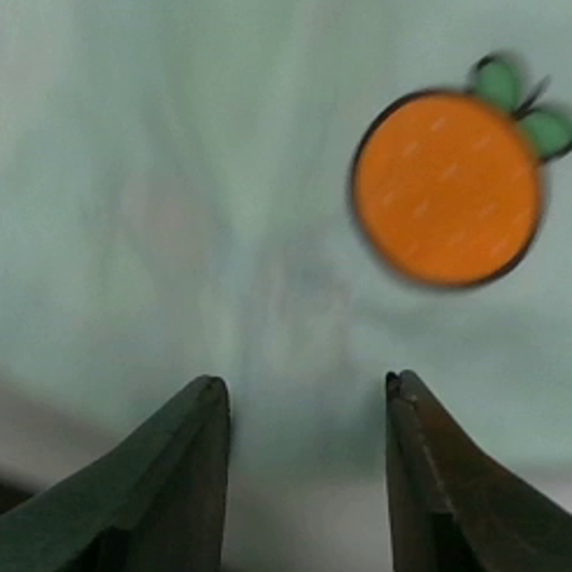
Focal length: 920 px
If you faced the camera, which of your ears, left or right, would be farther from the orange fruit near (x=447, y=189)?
right
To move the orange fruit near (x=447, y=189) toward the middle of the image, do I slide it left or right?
left
